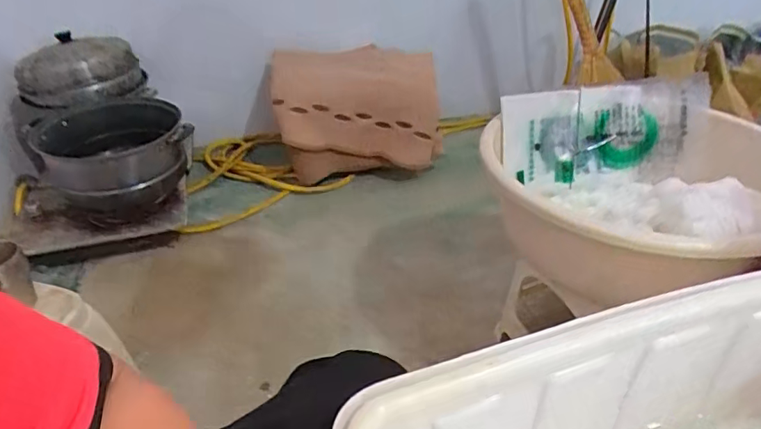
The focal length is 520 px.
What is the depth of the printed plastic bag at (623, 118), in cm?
90.0
